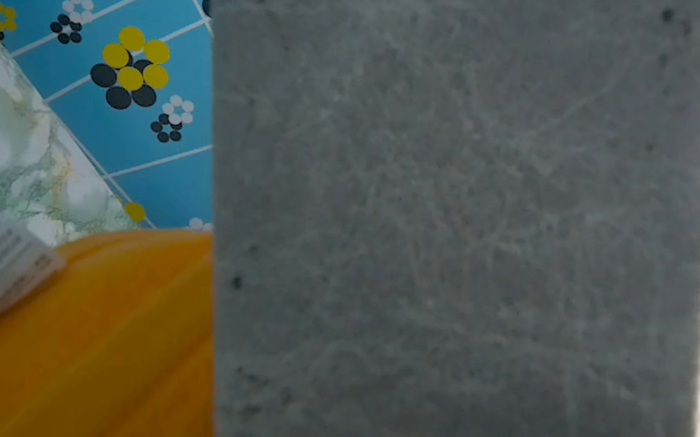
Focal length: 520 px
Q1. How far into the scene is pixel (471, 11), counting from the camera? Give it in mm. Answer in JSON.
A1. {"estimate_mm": 59}

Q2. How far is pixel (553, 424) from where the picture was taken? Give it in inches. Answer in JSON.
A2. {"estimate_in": 2.6}

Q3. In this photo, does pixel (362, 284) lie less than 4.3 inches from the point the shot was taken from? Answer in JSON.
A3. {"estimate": true}

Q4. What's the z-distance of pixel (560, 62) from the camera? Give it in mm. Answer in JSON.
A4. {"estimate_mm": 58}

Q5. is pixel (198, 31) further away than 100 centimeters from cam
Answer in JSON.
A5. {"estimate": false}

